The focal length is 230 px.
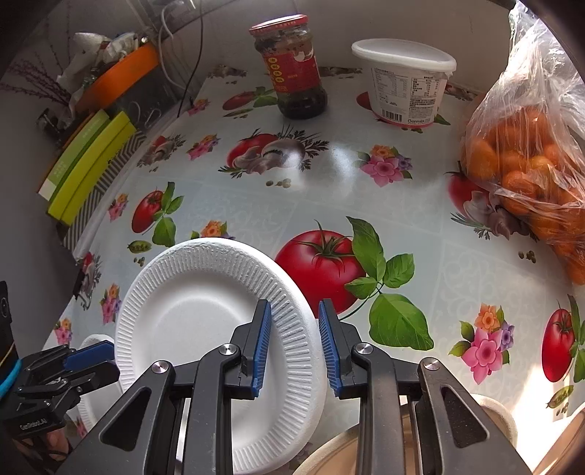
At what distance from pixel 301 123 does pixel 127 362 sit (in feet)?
1.027

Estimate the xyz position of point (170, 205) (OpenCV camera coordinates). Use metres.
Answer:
(-0.151, -0.053, 0.246)

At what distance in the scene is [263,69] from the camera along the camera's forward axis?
1.180 ft

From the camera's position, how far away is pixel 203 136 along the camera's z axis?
0.991 ft

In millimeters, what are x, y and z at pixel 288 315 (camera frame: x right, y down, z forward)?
(-2, 36, 117)

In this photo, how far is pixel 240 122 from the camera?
0.291 meters

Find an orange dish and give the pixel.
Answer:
(120,76)

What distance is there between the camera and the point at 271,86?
1.089ft

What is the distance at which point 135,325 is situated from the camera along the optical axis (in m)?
0.144

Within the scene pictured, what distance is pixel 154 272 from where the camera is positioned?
154mm

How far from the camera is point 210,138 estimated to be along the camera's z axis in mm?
291

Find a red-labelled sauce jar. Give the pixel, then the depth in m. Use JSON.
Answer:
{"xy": [292, 69], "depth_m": 0.189}

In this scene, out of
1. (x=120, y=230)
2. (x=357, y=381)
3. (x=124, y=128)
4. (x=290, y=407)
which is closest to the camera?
(x=357, y=381)

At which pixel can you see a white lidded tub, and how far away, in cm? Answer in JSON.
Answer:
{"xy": [406, 83], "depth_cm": 15.4}

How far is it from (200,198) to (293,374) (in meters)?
0.205

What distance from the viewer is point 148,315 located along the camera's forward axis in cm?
14.9

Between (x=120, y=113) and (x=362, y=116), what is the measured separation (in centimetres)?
50.5

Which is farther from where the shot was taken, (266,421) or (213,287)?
(213,287)

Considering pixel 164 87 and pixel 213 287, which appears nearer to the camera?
pixel 213 287

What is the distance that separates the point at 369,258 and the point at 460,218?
3.55 inches
